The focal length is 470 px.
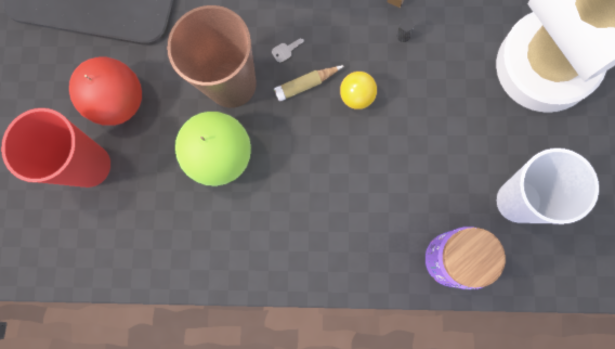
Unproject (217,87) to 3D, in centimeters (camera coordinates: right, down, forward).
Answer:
(-9.3, -8.9, 49.6)

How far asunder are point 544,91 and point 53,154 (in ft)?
1.862

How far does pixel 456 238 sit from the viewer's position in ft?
1.465

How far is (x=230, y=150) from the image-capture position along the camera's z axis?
509mm

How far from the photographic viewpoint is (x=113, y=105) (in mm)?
540

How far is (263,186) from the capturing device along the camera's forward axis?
22.40 inches

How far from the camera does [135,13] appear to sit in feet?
2.014

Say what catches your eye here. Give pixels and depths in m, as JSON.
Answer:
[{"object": "jar", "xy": [466, 258], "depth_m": 0.442}, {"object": "cup", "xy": [550, 189], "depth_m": 0.516}, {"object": "marker", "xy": [304, 82], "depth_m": 0.574}]

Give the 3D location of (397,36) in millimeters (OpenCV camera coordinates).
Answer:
(111, -168, 590)

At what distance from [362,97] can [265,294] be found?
25.3 centimetres

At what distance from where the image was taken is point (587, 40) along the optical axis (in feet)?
1.410

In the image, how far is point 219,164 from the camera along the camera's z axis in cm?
50.7

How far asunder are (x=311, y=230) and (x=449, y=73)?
254 mm

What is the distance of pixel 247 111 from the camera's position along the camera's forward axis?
0.589m

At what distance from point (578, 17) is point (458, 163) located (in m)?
0.191
